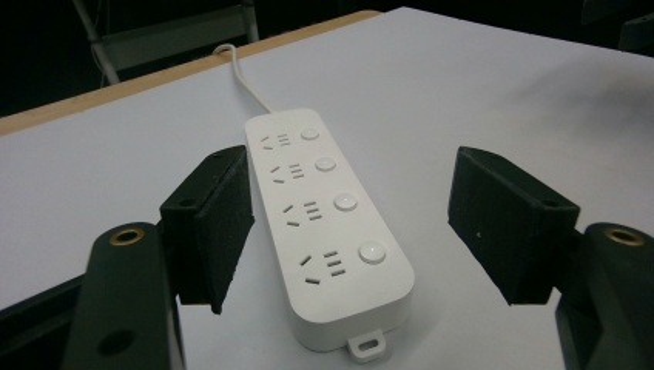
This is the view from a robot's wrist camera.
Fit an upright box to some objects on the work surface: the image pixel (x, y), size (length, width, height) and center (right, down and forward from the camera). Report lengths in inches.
white power strip: [347, 279], [8.2, 2.6, 1.2], [-0.4, 0.6, 9.4] in

